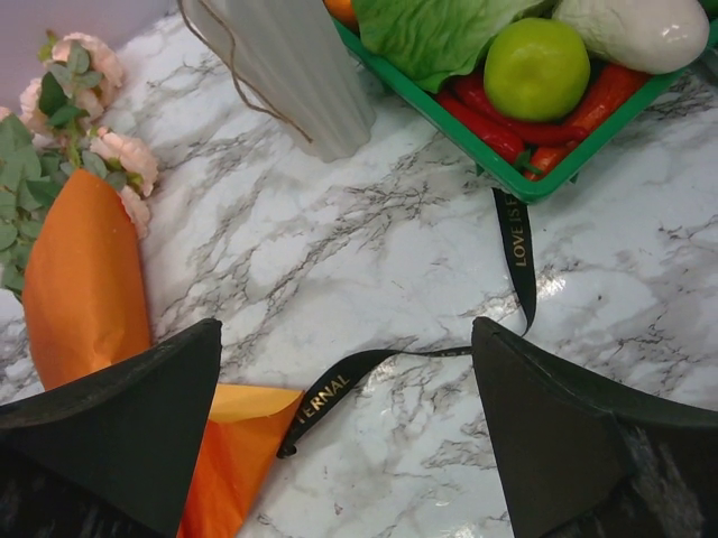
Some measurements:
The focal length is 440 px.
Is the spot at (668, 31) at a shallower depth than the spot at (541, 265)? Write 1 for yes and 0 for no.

1

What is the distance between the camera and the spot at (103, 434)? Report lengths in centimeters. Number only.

8.2

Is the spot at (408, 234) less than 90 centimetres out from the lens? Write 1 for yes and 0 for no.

1

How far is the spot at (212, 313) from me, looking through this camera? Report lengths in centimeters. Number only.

43.1

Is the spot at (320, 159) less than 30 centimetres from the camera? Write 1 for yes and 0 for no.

0

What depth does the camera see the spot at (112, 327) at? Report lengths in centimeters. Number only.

39.0

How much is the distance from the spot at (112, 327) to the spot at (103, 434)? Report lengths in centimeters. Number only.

35.4

